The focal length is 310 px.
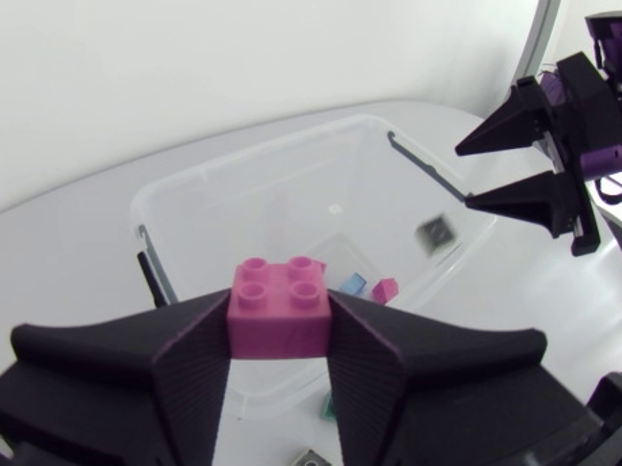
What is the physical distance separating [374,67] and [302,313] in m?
0.742

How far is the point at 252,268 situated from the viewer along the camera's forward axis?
0.101 metres

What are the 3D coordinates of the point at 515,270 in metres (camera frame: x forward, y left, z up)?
(0.451, -0.361, -0.070)

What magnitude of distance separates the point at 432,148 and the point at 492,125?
0.471m

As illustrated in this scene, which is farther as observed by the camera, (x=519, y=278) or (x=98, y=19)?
(x=519, y=278)

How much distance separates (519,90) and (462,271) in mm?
303

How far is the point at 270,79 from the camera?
0.550 m

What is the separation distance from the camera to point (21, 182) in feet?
1.194

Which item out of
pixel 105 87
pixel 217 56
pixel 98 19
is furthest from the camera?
pixel 217 56

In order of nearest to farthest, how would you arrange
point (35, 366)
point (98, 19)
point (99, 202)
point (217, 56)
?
1. point (35, 366)
2. point (98, 19)
3. point (99, 202)
4. point (217, 56)

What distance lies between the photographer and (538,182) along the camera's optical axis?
0.553 ft

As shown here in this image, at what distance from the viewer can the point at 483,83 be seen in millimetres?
1038

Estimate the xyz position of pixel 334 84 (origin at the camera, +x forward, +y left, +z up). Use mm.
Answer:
(650, -59, 340)

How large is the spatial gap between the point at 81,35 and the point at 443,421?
528 millimetres

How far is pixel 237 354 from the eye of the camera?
9.2 cm

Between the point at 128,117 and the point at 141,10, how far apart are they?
7.53 inches

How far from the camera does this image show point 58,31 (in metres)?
0.252

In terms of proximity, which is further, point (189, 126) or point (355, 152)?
point (189, 126)

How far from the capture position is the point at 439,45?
0.733m

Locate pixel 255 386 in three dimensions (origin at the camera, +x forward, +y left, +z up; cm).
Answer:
(29.6, 5.5, -16.5)

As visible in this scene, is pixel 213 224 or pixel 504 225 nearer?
pixel 213 224

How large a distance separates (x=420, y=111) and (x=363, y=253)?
543mm

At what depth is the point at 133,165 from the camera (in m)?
0.480
